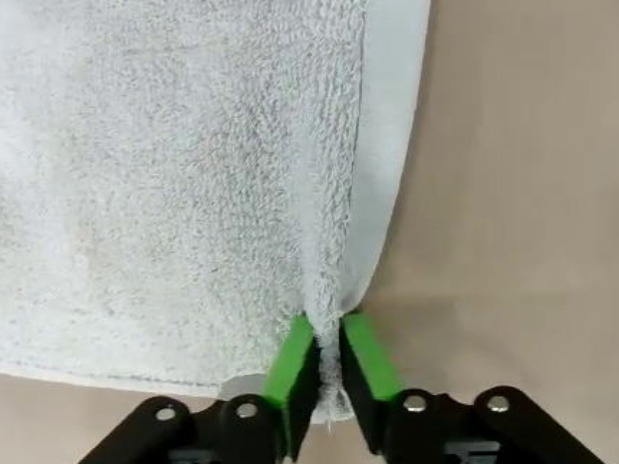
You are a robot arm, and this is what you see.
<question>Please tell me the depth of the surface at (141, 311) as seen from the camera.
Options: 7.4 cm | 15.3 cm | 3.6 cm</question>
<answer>15.3 cm</answer>
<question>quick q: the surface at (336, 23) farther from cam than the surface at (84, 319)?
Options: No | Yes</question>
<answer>No</answer>
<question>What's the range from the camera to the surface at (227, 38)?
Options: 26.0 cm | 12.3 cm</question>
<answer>12.3 cm</answer>
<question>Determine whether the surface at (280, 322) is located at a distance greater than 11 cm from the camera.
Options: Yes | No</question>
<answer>Yes</answer>
